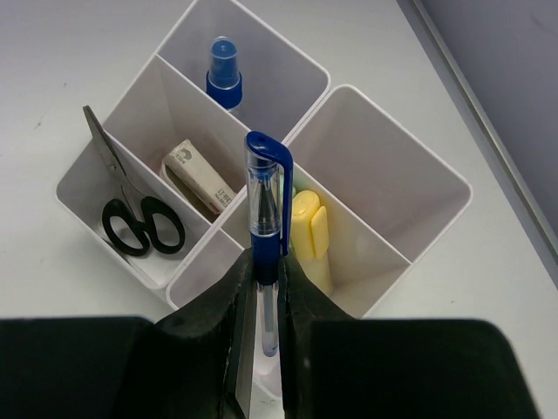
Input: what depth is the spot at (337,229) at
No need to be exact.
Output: 20 cm
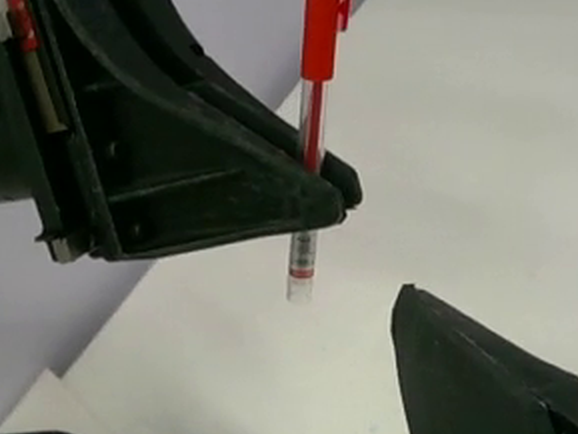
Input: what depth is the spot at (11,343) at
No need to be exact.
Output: 73 cm
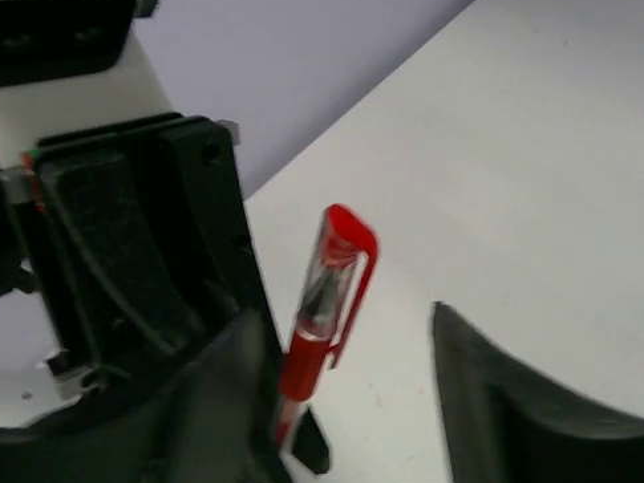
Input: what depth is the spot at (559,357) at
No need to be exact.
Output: 40 cm
